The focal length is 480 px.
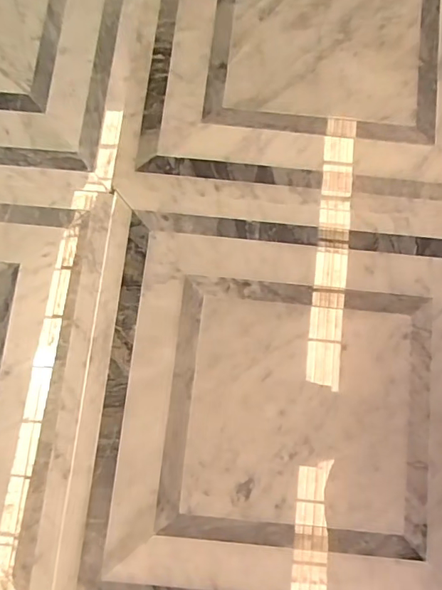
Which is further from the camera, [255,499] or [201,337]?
[201,337]

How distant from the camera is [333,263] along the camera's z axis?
18.37 inches

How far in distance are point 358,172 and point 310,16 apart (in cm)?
18.6

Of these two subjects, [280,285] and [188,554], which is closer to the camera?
[188,554]

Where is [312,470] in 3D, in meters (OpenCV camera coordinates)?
(0.084, 0.160, 0.413)

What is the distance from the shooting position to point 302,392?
433 millimetres

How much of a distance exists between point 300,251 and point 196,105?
19.0 cm

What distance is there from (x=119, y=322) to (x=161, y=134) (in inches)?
7.82

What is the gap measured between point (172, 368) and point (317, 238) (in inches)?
7.47

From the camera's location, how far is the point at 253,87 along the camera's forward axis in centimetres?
52.1

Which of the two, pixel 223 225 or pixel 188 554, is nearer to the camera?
pixel 188 554

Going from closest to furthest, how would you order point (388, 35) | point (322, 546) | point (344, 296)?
point (322, 546)
point (344, 296)
point (388, 35)

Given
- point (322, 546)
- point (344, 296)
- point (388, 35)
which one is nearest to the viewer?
point (322, 546)

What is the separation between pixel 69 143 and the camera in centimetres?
51.4

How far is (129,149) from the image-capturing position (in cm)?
51.1

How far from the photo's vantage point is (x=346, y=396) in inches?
16.97

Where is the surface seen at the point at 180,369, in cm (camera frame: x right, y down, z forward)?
(-3.6, 7.2, 44.6)

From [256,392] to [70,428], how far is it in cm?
17.4

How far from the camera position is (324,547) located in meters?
0.395

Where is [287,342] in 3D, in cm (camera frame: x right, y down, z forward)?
(6.4, 4.7, 44.5)

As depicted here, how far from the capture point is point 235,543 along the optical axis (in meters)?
0.401

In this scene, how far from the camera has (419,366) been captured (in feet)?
1.428

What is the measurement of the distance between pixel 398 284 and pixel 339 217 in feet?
0.291
